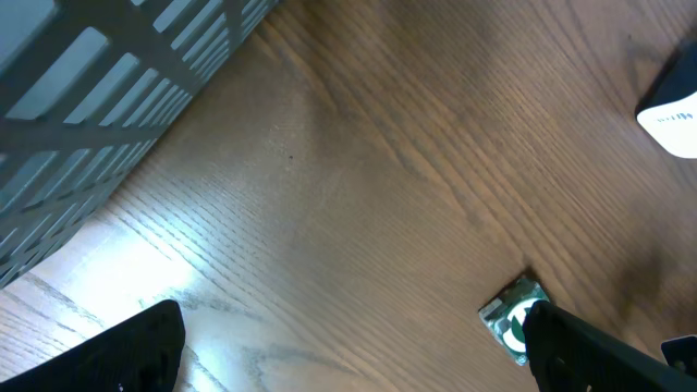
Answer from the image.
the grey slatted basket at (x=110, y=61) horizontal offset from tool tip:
3in left
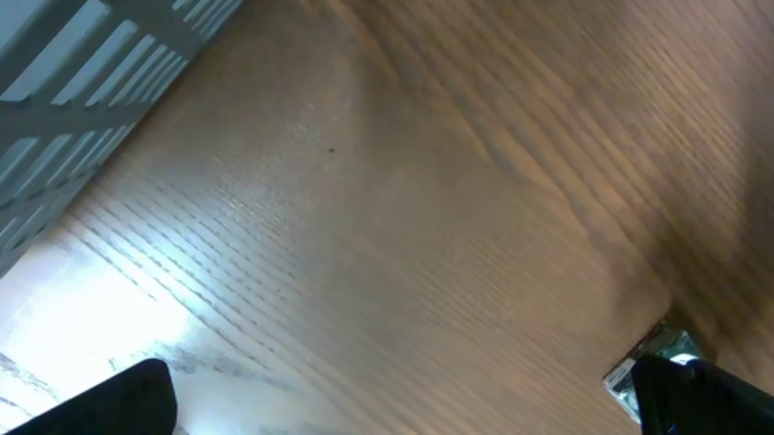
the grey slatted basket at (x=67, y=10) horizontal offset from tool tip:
3in left
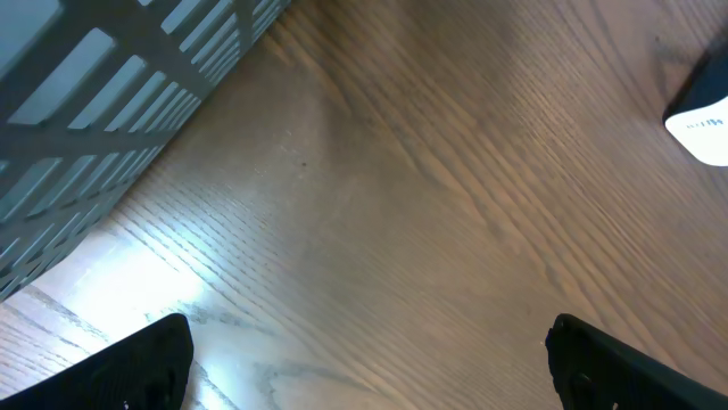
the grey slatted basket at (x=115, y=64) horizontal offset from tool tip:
3in left
